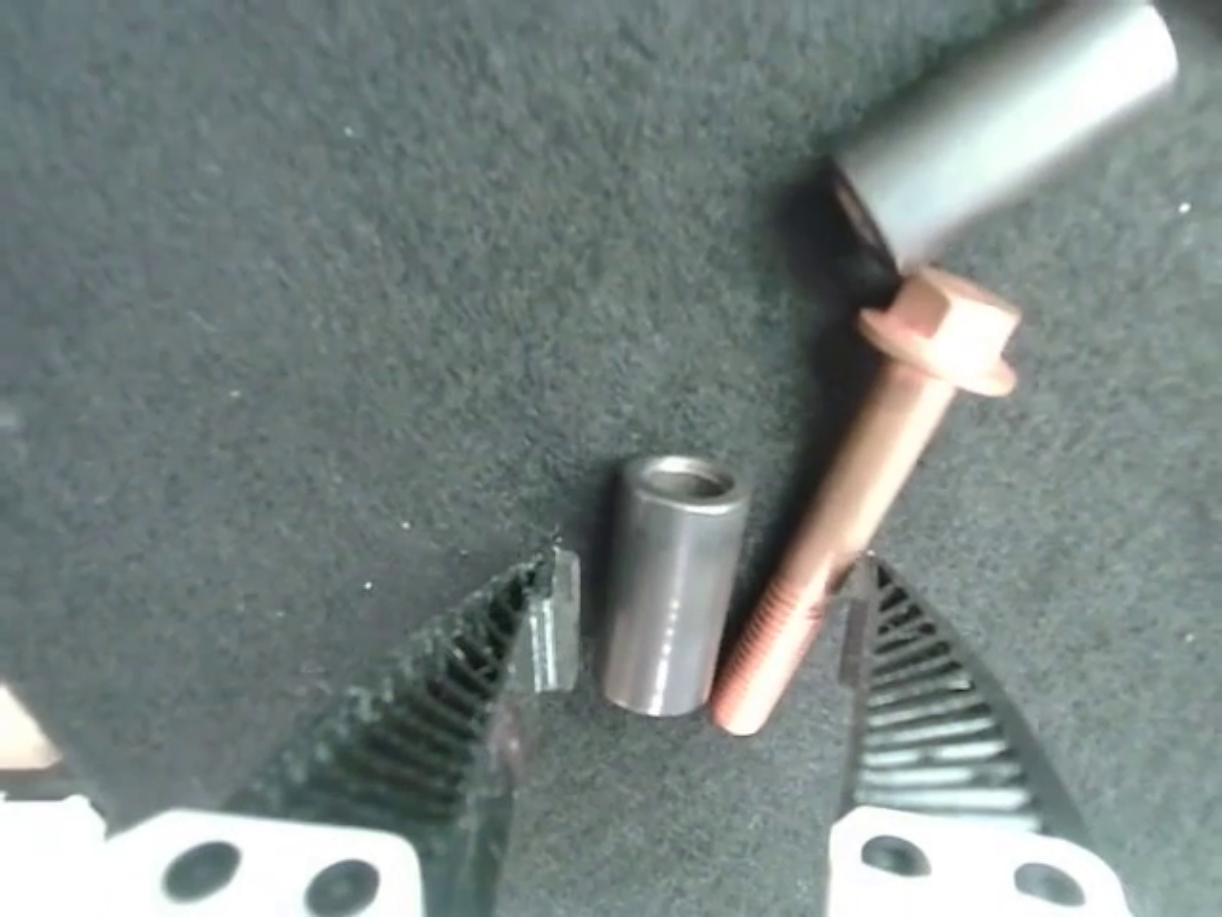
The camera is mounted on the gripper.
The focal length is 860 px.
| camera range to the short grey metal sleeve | 12.8 cm |
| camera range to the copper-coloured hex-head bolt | 12.9 cm |
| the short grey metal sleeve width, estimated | 1.9 cm |
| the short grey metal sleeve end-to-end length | 4.1 cm |
